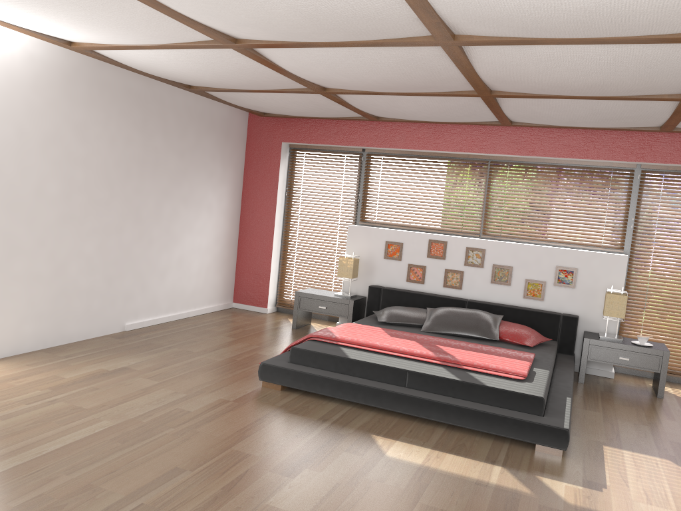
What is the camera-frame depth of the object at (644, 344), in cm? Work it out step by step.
Opposite edges: (631, 342), (653, 345)
True span across the line of sight ~ 20.2 cm
Apparent span = sqrt((653 - 631)**2 + (345 - 342)**2) = 22 px
Focal length ~ 590 px
Depth = focal length * true span / apparent span = 590 * 20.2 / 22 = 541.7 cm
